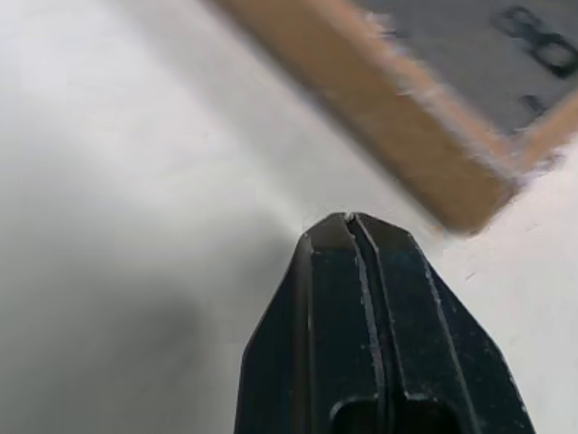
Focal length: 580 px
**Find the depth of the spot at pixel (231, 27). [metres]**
0.152 m

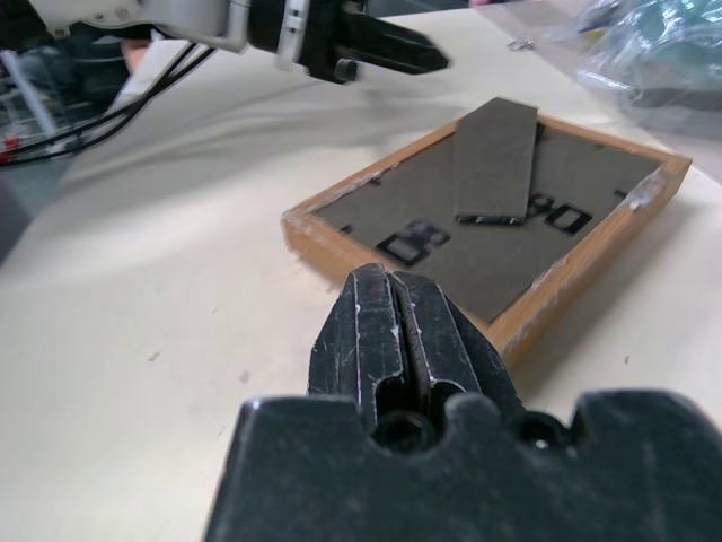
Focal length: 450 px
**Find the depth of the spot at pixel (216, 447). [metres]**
0.148 m

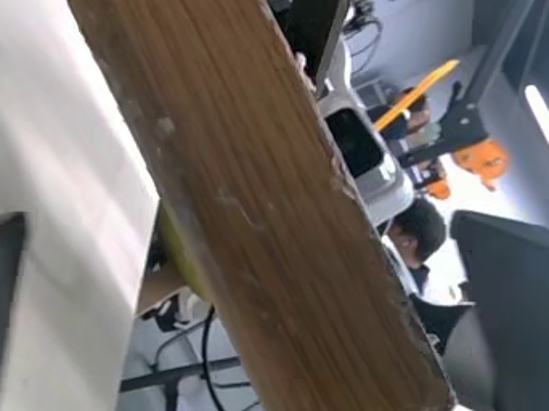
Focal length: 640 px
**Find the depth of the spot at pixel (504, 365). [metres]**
0.089 m

